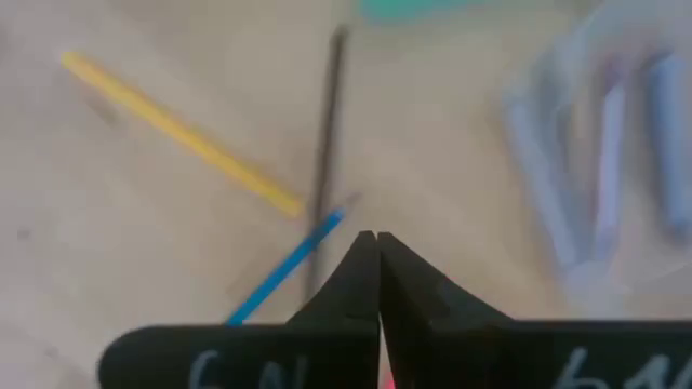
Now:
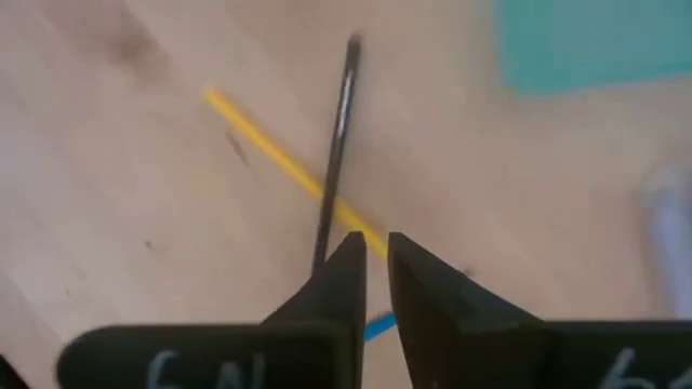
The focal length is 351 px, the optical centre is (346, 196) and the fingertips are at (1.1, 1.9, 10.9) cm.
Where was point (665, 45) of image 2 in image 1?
out of view
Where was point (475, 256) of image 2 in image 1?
[360, 182]
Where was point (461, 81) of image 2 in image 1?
[319, 17]
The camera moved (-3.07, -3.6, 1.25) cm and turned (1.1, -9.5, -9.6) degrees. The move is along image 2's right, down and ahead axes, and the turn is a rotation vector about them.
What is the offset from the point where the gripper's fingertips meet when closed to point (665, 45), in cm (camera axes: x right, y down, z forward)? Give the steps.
Match in image 1: out of view, so can't triangulate
Depth ~ 19.7 cm
Right of the camera ~ 18.1 cm
Down from the camera ~ -8.5 cm
From the fingertips = (right, down, depth) - fingertips = (18.1, -8.5, 19.7) - (1.1, 1.9, 10.9) = (17.0, -10.4, 8.8) cm
Between the fingers? no
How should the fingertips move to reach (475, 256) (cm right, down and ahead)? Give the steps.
Match in image 1: (360, 182)
Lens distortion: small
Without the rotation = (360, 182) rotated by (-1.1, 9.5, 9.6) degrees = (421, 196)
Disparity in y = 196 - 256 = -60 px
Pixels from centre = 196 - 196 = 0 px
Depth = (focal length * move down - pixels from centre * move ahead) / disparity = (351 * (-3.6) - 0 * 1.25) / (-60) = (-1263.6 - 0) / (-60) = -1263.6 / (-60) = 21.1 cm
Right of the camera = (x - centre x) * depth / focal length = (475 - 346) * 21.1 / 351 = 7.8 cm
Down from the camera = (y - centre y) * depth / focal length = (256 - 196) * 21.1 / 351 = 3.6 cm
From the fingertips = (right, down, depth) - fingertips = (7.8, 3.6, 21.1) - (1.1, 1.9, 10.9) = (6.7, 1.7, 10.2) cm
Between the fingers? no
